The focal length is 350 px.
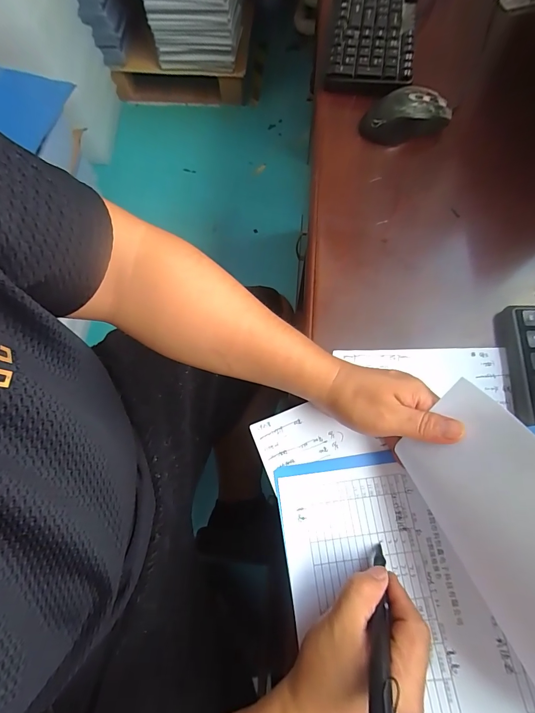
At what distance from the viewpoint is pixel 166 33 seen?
1147 mm

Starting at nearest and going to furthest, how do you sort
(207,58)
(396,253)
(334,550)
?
(334,550), (396,253), (207,58)

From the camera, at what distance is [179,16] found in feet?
3.61

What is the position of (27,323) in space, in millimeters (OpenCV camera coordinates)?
(-163, -23, 238)

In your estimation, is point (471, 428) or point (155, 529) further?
point (155, 529)

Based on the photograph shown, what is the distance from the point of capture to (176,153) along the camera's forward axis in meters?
1.38

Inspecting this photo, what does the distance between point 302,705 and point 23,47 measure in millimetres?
1480

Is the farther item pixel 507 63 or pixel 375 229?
pixel 507 63

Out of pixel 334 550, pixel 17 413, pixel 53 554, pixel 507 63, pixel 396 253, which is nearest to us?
pixel 17 413

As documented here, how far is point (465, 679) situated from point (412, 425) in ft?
0.69

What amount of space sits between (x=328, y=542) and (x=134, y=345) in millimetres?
326

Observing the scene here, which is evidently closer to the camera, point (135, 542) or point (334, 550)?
point (334, 550)

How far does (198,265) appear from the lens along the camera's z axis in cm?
28.3

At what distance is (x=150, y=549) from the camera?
0.38 m

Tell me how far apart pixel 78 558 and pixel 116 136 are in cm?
161.9

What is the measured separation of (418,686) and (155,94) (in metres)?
1.69

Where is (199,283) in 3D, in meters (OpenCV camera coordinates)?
(-0.055, -0.059, 0.280)

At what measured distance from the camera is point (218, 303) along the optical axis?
0.29 meters

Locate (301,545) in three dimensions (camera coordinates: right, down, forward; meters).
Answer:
(0.031, 0.172, 0.318)

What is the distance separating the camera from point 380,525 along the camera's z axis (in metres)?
0.32

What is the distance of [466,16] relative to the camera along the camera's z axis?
0.53m

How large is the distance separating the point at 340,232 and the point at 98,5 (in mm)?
1301

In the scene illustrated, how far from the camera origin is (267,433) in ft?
1.15
